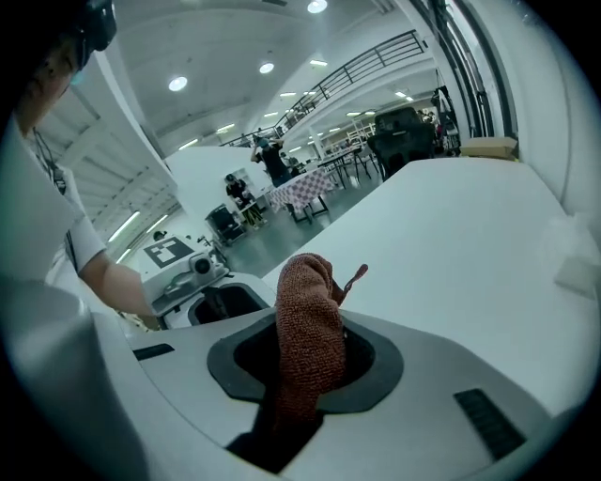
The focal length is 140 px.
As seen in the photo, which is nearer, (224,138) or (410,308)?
(410,308)

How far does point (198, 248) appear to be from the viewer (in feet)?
0.541

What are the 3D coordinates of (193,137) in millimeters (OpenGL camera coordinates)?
(-3875, 3410, -3530)

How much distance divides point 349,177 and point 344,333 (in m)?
3.788

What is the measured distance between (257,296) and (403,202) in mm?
417

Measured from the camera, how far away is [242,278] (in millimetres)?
168

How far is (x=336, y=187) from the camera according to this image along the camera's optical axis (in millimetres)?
3129

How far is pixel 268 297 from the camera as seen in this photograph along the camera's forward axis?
14.1 cm

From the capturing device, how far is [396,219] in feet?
1.005

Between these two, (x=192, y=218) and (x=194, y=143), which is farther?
(x=194, y=143)

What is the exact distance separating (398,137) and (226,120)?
5.724m

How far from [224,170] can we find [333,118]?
3857 millimetres

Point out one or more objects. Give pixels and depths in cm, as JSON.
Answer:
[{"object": "cloth", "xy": [309, 311], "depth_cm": 6.8}]

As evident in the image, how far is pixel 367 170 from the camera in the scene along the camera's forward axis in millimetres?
2805

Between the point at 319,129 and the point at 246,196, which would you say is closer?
the point at 246,196

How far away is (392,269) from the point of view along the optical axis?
0.212 m

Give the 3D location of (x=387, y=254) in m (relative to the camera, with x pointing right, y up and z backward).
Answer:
(0.148, -0.032, -0.241)

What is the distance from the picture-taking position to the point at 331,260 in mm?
294
